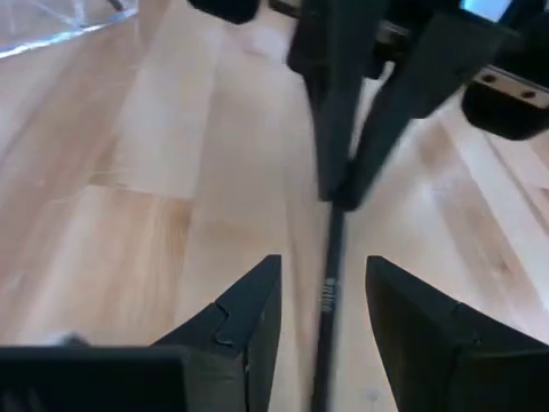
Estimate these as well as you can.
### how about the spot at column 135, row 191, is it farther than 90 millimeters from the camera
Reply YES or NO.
YES

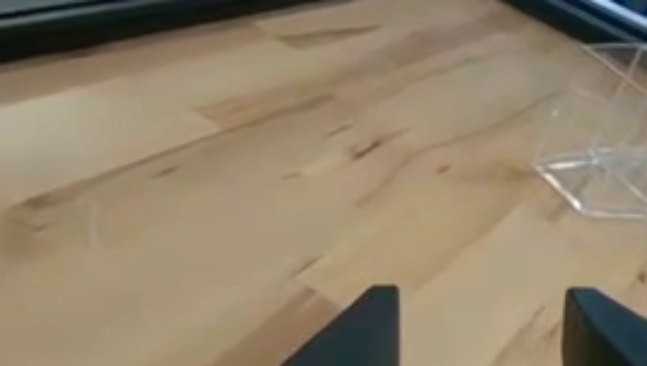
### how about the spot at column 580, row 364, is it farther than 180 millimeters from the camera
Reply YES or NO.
NO

